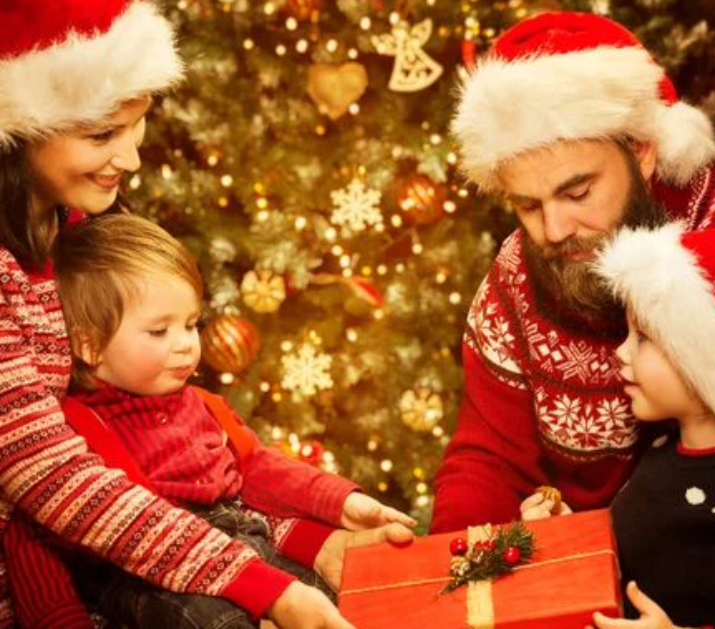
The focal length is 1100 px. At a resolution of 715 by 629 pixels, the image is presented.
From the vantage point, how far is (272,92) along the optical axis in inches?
128

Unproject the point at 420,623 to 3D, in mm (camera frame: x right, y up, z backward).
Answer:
(103, -503, -1805)

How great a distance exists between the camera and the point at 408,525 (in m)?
2.24

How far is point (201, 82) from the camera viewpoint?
3035 millimetres

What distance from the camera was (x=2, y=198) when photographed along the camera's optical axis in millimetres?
2000

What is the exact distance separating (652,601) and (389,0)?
6.28 ft

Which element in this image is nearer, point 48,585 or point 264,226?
point 48,585

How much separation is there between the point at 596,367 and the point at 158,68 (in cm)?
107

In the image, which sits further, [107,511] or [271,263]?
[271,263]

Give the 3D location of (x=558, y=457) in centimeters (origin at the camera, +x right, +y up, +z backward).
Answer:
(44, -32, -244)

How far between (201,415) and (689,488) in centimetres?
97

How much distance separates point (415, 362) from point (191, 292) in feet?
3.99

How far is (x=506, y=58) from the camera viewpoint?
2.25 metres

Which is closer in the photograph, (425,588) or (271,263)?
(425,588)

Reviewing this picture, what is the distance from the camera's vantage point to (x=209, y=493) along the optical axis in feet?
7.16

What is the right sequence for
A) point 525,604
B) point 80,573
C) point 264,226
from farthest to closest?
point 264,226 > point 80,573 > point 525,604

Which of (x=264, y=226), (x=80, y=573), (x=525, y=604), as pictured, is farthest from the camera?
(x=264, y=226)

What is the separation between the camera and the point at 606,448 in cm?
236

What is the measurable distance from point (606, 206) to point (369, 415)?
1.31m

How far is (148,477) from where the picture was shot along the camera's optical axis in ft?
6.94

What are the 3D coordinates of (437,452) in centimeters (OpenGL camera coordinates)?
(24, -41, -332)

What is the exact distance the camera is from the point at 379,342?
3265 millimetres

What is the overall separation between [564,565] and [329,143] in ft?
5.54
